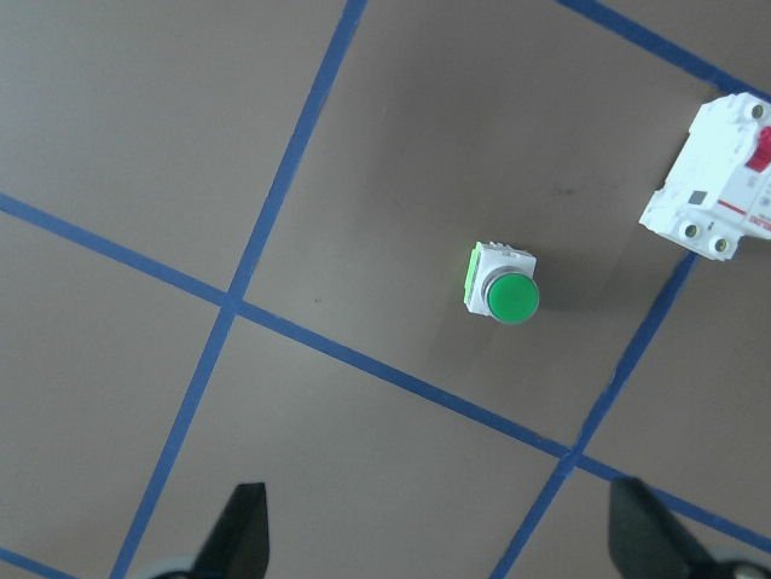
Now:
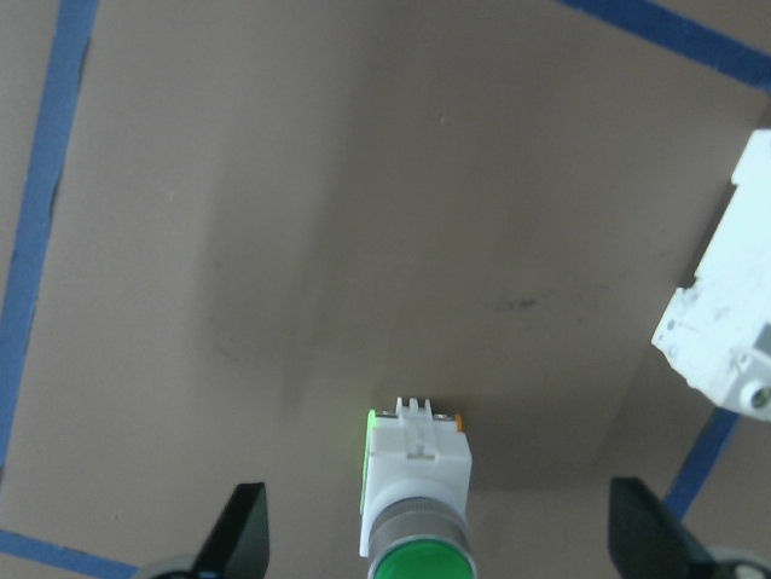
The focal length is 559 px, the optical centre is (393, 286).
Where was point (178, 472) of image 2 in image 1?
[357, 274]
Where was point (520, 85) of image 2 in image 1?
[578, 68]
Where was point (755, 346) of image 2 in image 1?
[689, 202]
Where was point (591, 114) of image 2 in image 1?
[614, 87]
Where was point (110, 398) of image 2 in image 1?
[327, 224]
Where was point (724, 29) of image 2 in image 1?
[688, 49]
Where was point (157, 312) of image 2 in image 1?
[364, 175]
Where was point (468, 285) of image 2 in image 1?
[538, 177]
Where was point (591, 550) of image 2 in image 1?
[594, 355]
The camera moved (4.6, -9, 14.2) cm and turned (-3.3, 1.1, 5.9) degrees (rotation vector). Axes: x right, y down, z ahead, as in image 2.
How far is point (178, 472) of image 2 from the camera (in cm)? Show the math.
Same point in image 1: (357, 274)
Lens distortion: small
Without the rotation = (357, 274) rotated by (3.3, -1.1, -5.9) degrees = (343, 246)
Parallax in y = 246 − 472 = -226 px
Pixels from centre = 246 − 286 = -40 px
Depth = (focal length × move down − pixels from centre × move ahead) / parallax = (559 × (-9) − (-40) × 14.2) / (-226) = (-5031 − (-568)) / (-226) = -4463 / (-226) = 19.7 cm
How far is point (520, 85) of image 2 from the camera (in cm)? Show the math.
Same point in image 1: (578, 68)
Lens distortion: small
Without the rotation = (578, 68) rotated by (3.3, -1.1, -5.9) degrees = (545, 14)
Parallax in y = 14 − 85 = -71 px
Pixels from centre = 14 − 286 = -272 px
Depth = (focal length × move down − pixels from centre × move ahead) / parallax = (559 × (-9) − (-272) × 14.2) / (-71) = (-5031 − (-3862.4)) / (-71) = -1168.6 / (-71) = 16.5 cm
